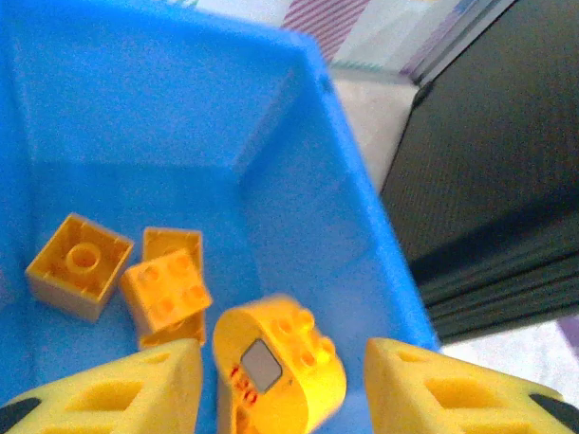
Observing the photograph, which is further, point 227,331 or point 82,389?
point 227,331

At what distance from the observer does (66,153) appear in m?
0.208

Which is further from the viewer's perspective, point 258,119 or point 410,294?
point 258,119

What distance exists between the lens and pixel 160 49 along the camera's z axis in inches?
6.68

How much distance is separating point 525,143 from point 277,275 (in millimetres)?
146

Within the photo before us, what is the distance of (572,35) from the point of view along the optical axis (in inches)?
8.03

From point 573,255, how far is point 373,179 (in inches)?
8.65

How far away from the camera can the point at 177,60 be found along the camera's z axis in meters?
0.177

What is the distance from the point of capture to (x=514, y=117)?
20.3 centimetres

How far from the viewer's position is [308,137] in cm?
19.9

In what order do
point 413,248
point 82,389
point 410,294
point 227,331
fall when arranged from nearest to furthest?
point 82,389, point 410,294, point 227,331, point 413,248

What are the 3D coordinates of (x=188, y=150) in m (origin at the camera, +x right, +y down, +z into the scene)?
(-0.065, -0.043, 0.237)

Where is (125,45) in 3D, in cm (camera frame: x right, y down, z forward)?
(-7.3, -7.6, 16.3)

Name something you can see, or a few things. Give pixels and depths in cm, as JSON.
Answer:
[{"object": "blue bin", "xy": [294, 207], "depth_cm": 21.1}, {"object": "rounded yellow lego", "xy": [280, 370], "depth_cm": 15.4}]

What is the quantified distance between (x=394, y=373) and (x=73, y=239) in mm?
157

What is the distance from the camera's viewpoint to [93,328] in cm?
18.5

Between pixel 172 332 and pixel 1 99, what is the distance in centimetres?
11.7

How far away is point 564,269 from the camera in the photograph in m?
0.145
